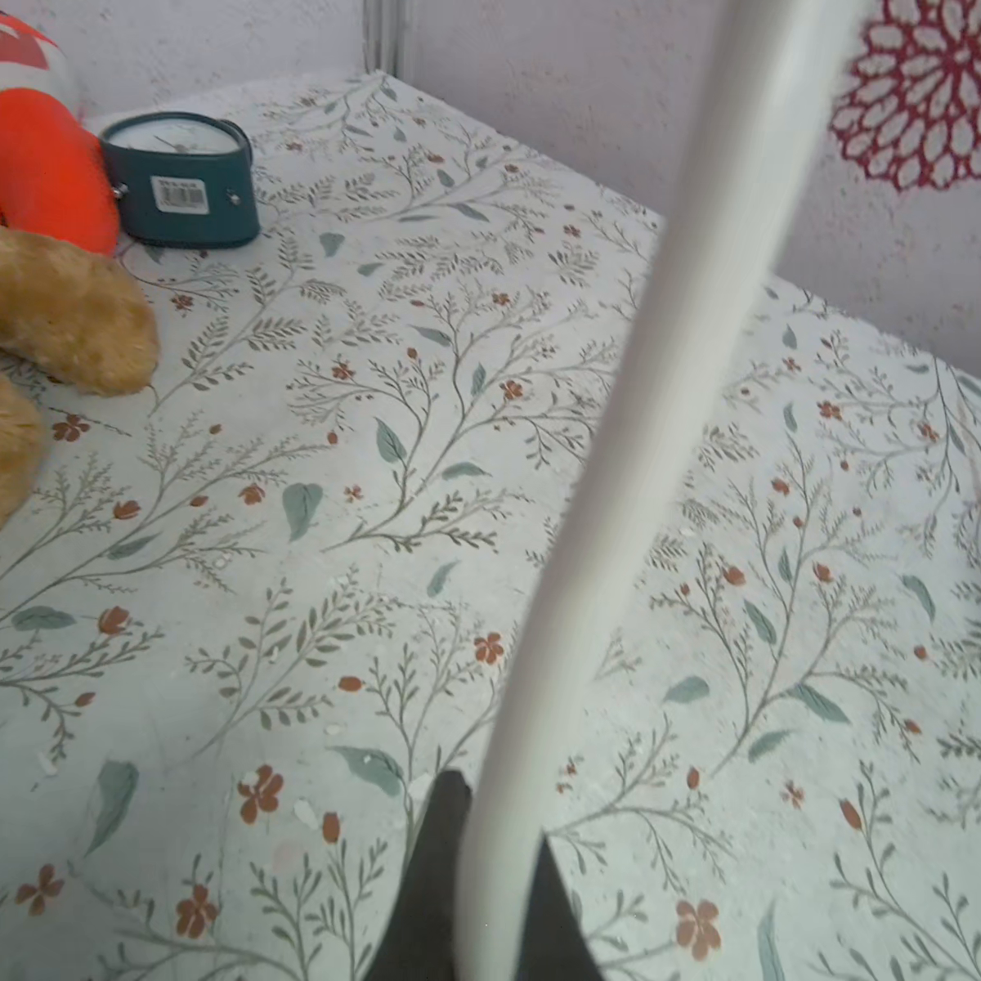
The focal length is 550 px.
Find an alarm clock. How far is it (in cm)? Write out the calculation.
Pixel: (180, 158)
Edges: (172, 111), (186, 247)
Apparent size = sqrt((186 - 172)**2 + (247 - 111)**2) = 137 px
Physical size ~ 8.8 cm
Depth = focal length * physical size / apparent size = 550 * 8.8 / 137 = 35.3 cm
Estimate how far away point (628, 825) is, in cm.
21.8
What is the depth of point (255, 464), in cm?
28.5
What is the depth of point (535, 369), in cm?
36.6
